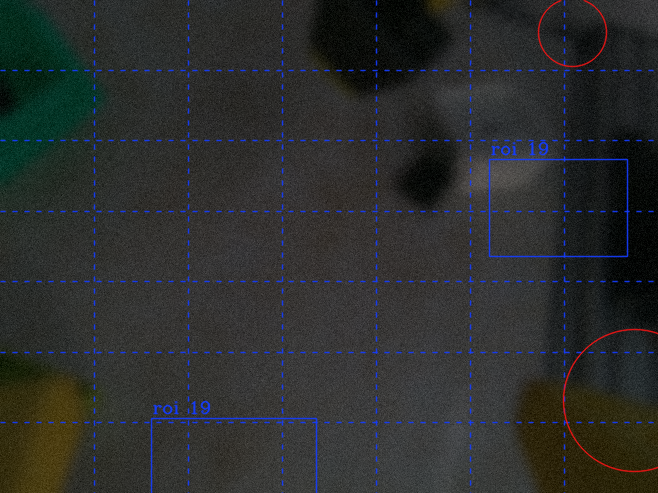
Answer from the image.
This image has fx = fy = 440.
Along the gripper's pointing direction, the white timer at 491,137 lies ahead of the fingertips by 284 mm.
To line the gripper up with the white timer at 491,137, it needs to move 155 mm to the right.
